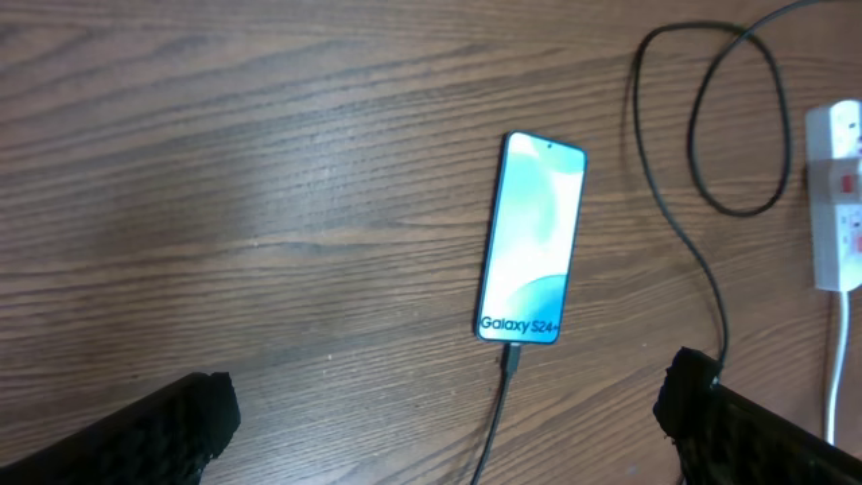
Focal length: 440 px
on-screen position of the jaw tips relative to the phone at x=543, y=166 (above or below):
below
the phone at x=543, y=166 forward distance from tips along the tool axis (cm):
25.4
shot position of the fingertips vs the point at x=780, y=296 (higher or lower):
lower
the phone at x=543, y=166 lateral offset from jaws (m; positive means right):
0.085
